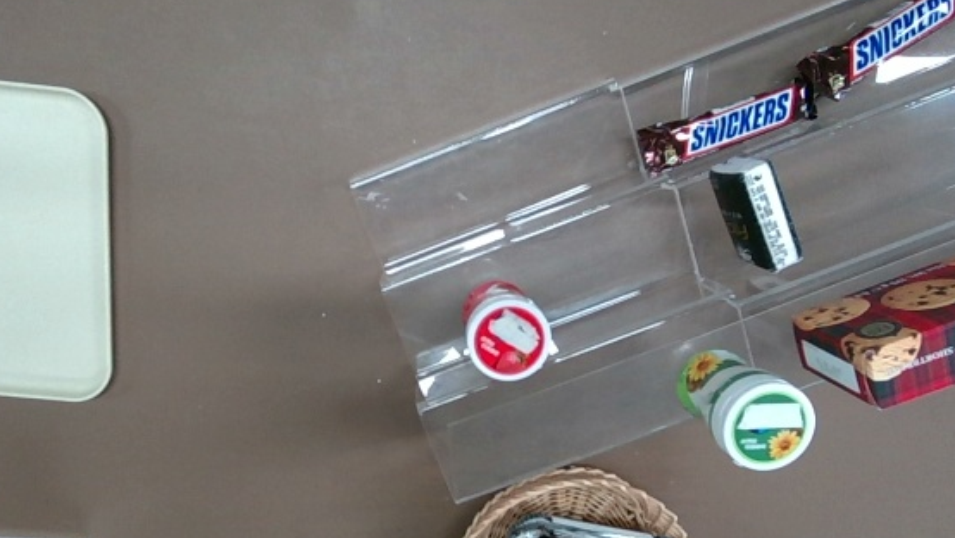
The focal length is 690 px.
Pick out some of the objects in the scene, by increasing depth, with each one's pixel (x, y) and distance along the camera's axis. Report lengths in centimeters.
white green lidded container: [761, 419], 36.6 cm
white red lidded container: [509, 337], 40.7 cm
small black box: [752, 204], 43.4 cm
chocolate bar: [662, 145], 49.6 cm

